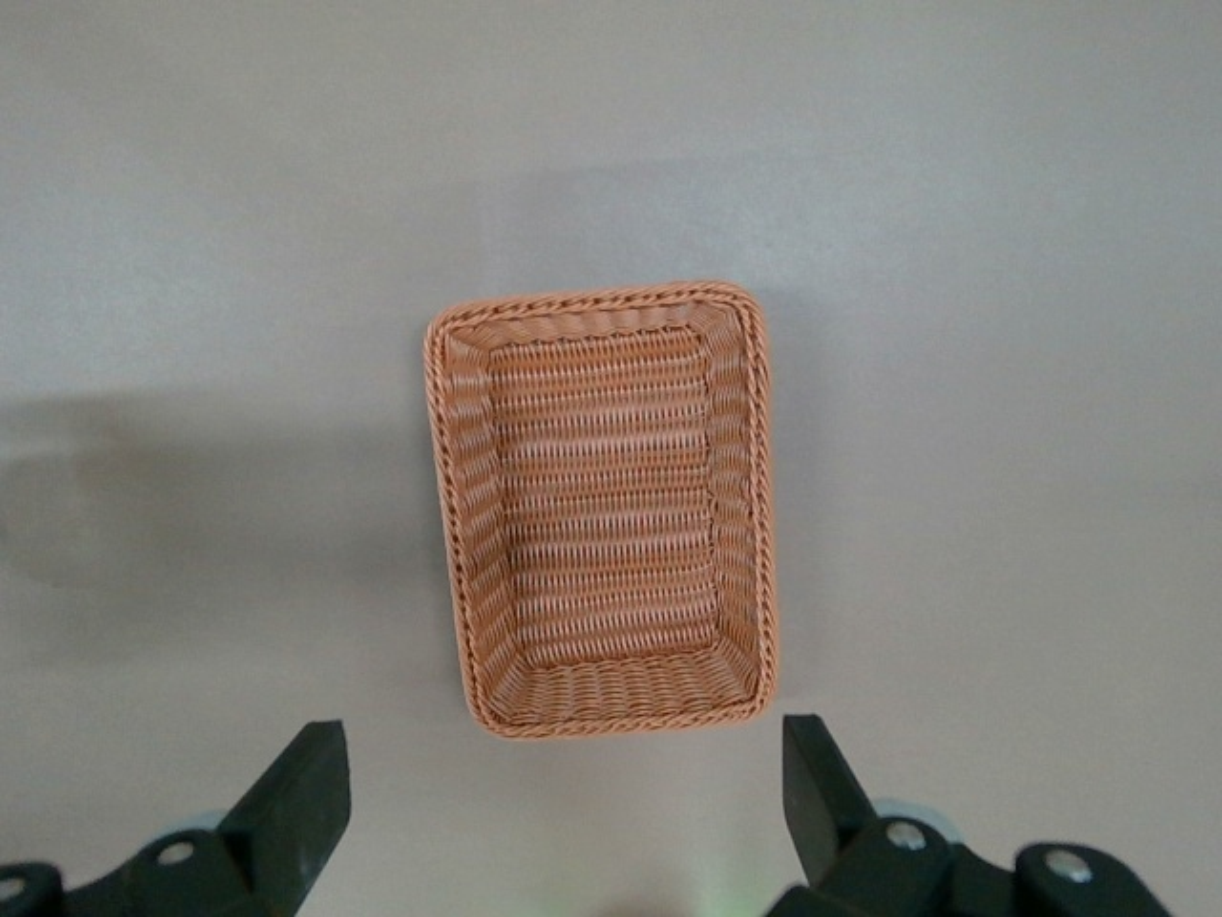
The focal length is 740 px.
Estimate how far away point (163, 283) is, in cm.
58.0
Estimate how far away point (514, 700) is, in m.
0.609
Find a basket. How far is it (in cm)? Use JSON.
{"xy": [600, 419], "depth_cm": 59.3}
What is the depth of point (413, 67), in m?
0.549
